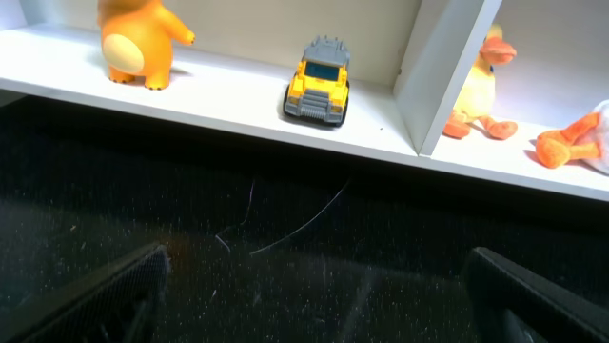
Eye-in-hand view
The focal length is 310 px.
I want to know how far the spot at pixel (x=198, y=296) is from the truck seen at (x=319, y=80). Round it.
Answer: 8 in
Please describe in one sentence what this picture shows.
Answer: The picture shows a white shelf holding an orange figure, a yellow and grey toy truck and two partly visible toys with orange feet, above a dark, speckled and scratched surface, with the dark gripper fingers at the lower edges.
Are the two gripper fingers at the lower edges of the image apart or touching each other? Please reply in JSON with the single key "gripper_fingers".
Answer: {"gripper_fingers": "apart"}
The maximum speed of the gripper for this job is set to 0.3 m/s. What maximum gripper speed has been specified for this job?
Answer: The specified maximum gripper speed is 0.3 m/s.
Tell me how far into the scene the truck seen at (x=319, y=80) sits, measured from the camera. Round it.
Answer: 11 in
